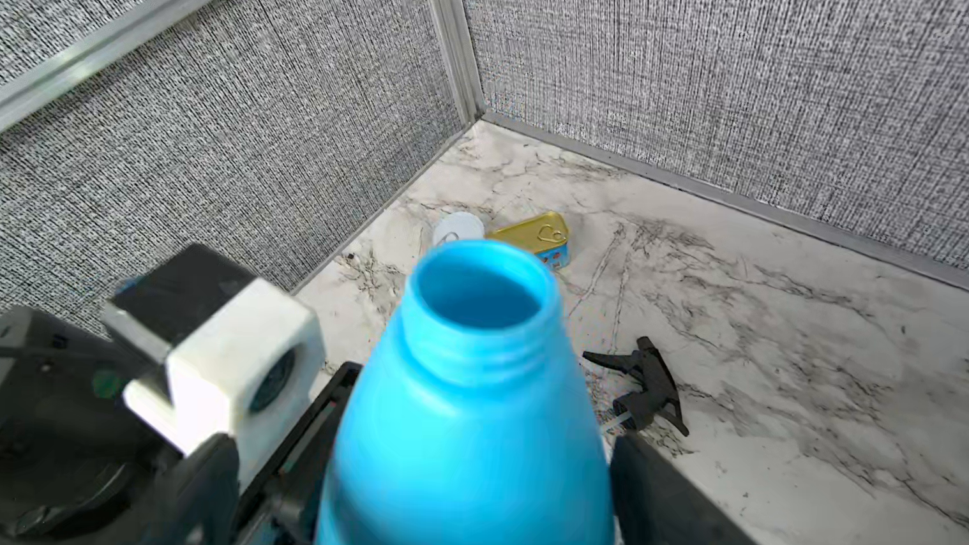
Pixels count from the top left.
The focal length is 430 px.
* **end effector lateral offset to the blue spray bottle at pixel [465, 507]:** right: 6 millimetres
